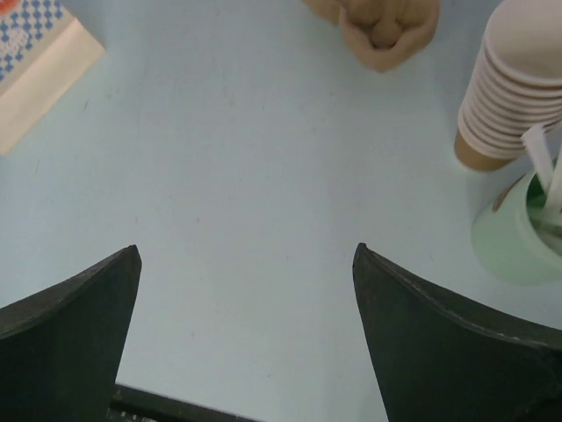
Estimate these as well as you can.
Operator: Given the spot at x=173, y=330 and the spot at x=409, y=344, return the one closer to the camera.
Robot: The spot at x=409, y=344 is closer.
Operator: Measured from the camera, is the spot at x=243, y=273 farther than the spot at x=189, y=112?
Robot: nope
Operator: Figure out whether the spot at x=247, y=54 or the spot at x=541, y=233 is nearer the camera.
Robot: I'd say the spot at x=541, y=233.
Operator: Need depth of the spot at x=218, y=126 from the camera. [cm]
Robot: The camera is 58.3 centimeters from the spot at x=218, y=126.
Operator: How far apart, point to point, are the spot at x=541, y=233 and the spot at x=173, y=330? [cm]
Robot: Just about 44.2 centimeters.
